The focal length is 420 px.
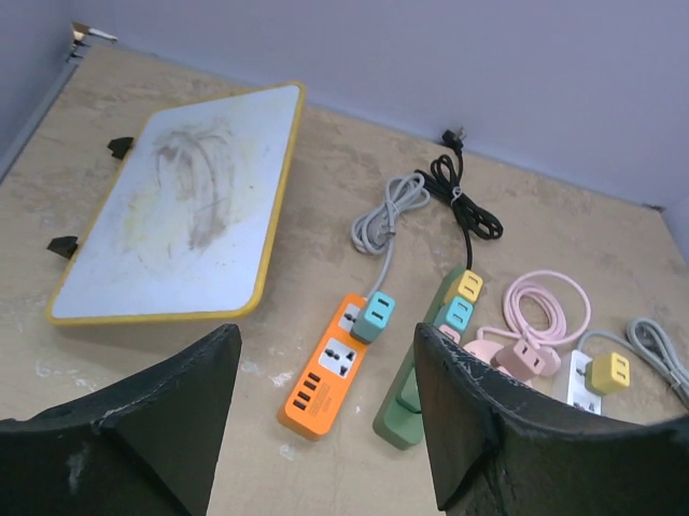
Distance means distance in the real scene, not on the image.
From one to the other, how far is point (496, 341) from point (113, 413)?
547 mm

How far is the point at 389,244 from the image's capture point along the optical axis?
0.547 metres

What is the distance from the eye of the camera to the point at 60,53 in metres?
0.584

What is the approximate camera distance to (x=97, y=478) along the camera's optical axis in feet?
0.201

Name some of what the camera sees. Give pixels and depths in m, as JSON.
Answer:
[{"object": "yellow-rimmed white board", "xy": [183, 210], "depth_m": 0.401}]

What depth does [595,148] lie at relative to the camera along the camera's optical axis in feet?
2.608

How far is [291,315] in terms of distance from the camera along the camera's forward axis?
478mm

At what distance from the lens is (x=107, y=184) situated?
48.6 cm

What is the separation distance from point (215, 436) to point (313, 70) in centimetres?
66.3

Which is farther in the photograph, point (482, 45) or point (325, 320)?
point (482, 45)

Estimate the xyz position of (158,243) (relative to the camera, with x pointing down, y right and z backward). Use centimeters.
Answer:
(-1.7, -17.6, -38.3)

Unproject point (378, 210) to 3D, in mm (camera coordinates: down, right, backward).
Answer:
(-71, 39, -579)

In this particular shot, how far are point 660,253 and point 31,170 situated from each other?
1.028m

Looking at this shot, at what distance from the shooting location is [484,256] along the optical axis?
25.07 inches

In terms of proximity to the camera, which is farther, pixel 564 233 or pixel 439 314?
pixel 564 233

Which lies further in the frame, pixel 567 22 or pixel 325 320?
pixel 567 22

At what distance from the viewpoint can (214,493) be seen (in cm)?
36.4

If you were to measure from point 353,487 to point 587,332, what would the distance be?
0.428 meters
